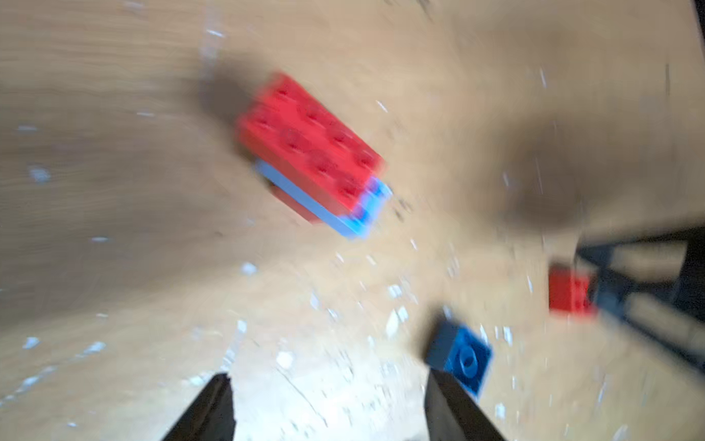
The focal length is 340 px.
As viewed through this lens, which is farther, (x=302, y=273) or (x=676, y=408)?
(x=676, y=408)

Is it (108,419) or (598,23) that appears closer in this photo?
(108,419)

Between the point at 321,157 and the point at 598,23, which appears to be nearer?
the point at 321,157

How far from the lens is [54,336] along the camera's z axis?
15.0 centimetres

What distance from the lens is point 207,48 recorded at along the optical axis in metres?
0.189

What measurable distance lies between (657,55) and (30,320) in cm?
64.3

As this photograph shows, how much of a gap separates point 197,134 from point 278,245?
75mm

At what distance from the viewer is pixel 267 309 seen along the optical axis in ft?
0.650

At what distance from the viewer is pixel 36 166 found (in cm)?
14.9

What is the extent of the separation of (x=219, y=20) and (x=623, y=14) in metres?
0.467

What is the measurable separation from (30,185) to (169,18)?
0.355 feet

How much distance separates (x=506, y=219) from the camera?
0.295 m

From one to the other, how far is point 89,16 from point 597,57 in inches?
17.99

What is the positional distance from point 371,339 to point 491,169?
0.533 ft

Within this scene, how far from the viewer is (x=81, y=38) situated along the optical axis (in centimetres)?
15.9

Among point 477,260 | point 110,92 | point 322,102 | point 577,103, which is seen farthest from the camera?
point 577,103

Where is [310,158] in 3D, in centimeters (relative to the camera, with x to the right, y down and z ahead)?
(-1.9, -2.6, 15.2)

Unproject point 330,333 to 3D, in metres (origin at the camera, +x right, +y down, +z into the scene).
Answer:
(-0.015, 0.064, 0.216)

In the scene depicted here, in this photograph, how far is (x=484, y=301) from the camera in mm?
277

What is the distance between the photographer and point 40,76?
0.494ft

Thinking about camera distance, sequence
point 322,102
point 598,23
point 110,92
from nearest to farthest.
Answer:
point 110,92 → point 322,102 → point 598,23

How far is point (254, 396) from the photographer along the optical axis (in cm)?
19.2

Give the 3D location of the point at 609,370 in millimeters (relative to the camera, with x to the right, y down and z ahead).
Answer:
(232, 126, 344)
